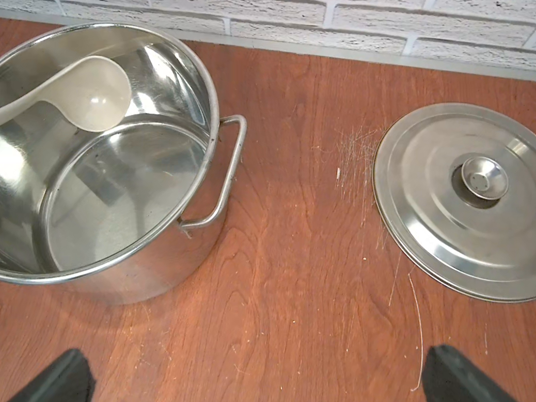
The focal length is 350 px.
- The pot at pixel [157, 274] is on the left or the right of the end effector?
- left
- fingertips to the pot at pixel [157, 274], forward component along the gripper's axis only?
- 0.19 meters
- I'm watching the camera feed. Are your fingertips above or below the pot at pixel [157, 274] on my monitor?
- below
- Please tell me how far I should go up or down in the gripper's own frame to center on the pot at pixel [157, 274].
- 0.14 meters down
